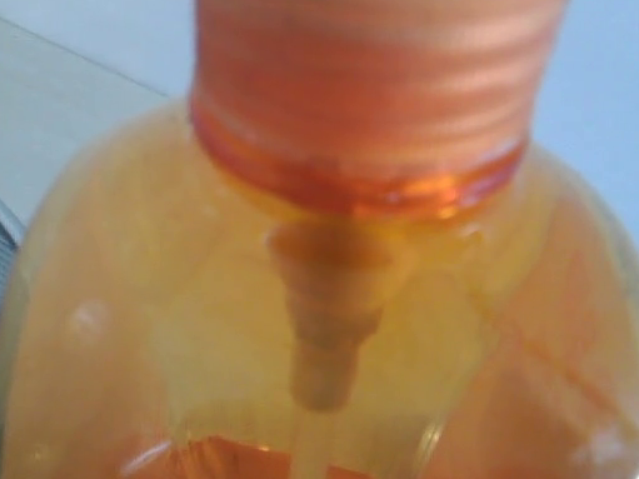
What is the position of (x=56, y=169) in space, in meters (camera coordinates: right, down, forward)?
(-0.146, -0.039, 0.344)

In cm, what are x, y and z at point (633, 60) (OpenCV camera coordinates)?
(18.3, -10.5, 36.0)

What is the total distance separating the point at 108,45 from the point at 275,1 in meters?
0.132

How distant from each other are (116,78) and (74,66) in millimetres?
28

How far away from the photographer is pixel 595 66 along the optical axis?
366 mm

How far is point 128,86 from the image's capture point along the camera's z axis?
42.8 centimetres

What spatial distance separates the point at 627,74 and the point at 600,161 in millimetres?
63

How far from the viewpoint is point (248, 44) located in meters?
0.376

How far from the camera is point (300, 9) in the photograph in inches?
14.14

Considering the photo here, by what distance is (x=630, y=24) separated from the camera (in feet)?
1.139

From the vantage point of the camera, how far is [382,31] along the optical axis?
36.2cm

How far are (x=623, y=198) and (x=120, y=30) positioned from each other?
35.8cm

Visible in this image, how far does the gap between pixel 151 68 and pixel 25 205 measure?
0.151 metres

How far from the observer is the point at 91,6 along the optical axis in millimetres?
402

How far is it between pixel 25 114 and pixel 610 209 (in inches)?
15.10

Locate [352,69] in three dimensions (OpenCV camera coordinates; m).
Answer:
(0.020, -0.104, 0.374)

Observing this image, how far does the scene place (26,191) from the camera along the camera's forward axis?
1.059ft

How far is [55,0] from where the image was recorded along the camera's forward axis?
404 millimetres
